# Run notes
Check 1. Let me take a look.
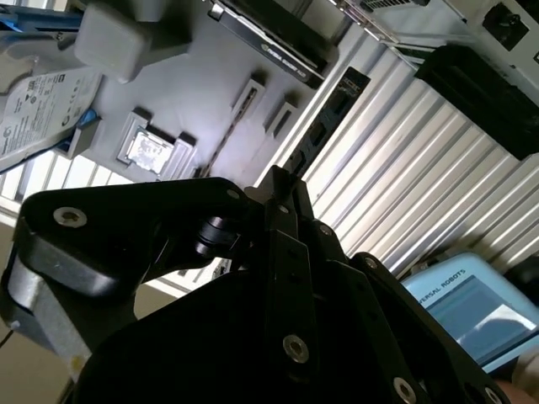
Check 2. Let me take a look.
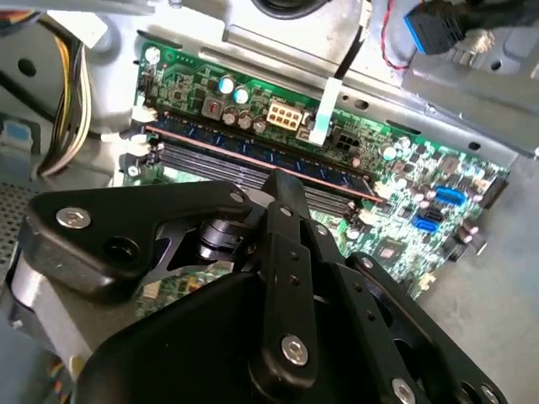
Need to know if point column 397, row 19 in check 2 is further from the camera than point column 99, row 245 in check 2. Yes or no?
Yes
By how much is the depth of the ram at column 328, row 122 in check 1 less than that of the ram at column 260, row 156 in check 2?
3.7 cm
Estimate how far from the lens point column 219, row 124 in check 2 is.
About 19.6 cm
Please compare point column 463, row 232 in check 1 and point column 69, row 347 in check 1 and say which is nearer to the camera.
Point column 69, row 347 in check 1
